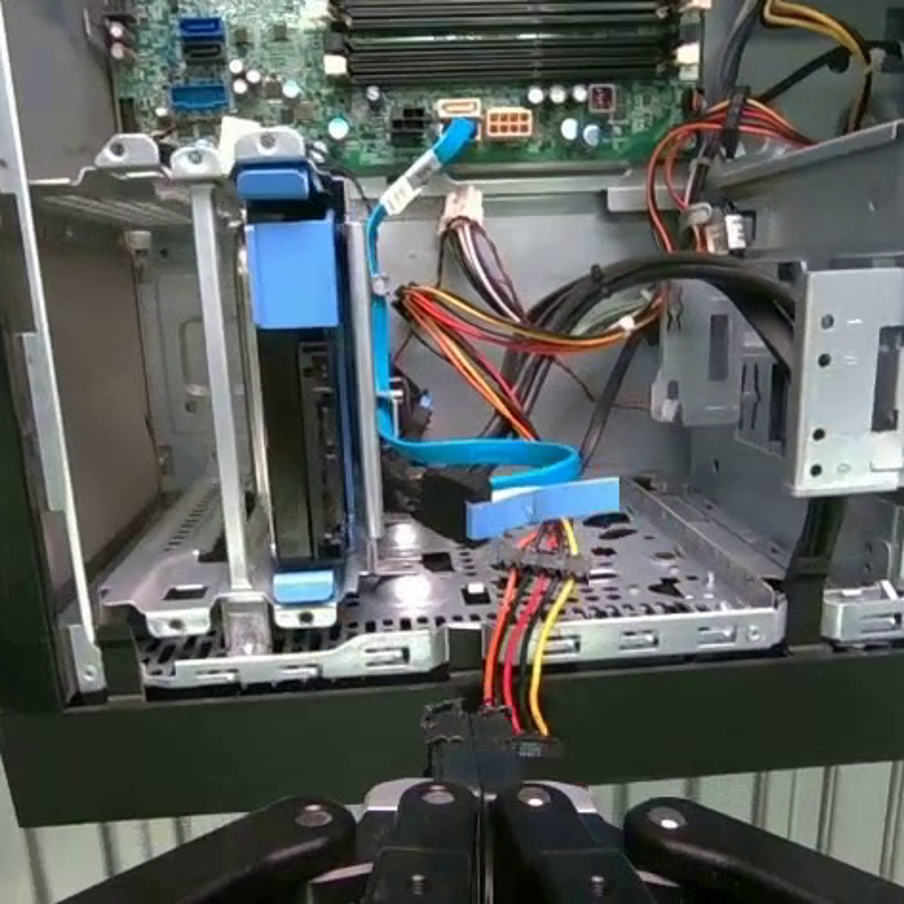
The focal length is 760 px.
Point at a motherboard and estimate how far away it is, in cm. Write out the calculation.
Position in the image: (562, 73)
Edges: (113, 80), (679, 80)
Apparent size = 679 - 113 = 566 px
True size ≈ 23.7 cm
Distance = focal length · true size / apparent size = 760 · 23.7 / 566 = 31.8 cm
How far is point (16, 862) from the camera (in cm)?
40.6
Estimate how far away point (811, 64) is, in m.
0.329
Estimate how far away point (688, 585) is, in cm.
25.6
